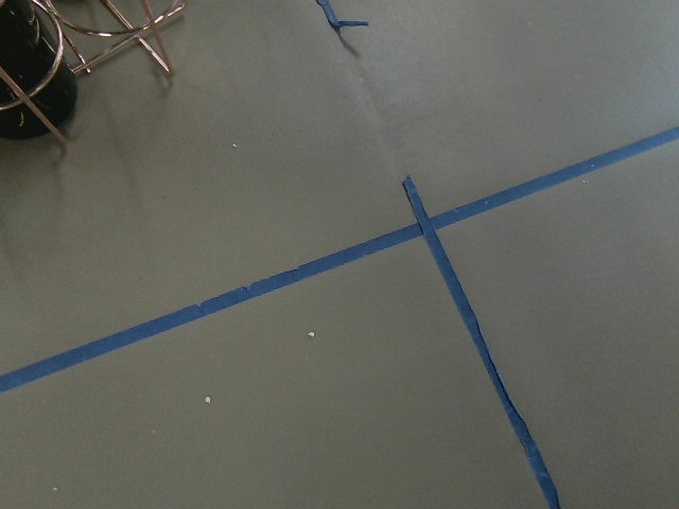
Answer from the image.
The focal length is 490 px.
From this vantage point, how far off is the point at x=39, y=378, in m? 0.298 metres
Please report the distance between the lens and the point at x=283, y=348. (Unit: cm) 32.1 centimetres
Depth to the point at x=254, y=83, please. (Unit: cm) 36.8 centimetres
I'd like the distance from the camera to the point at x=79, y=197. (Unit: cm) 32.9 centimetres
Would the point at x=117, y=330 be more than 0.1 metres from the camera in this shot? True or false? true
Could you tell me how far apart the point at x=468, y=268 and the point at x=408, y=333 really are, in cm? 6.5 centimetres
